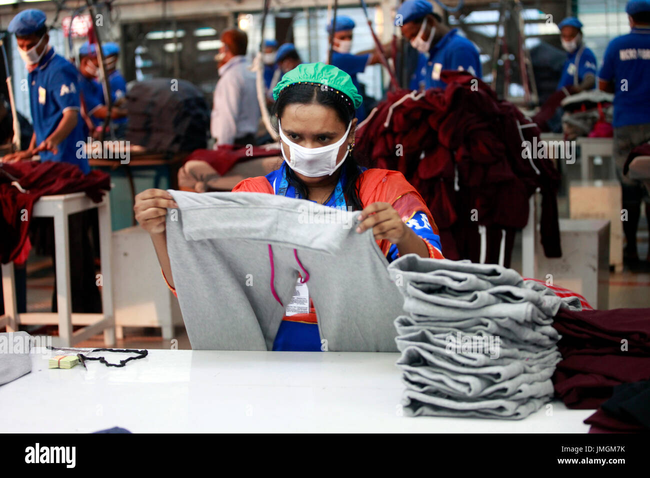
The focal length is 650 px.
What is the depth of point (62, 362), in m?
1.412
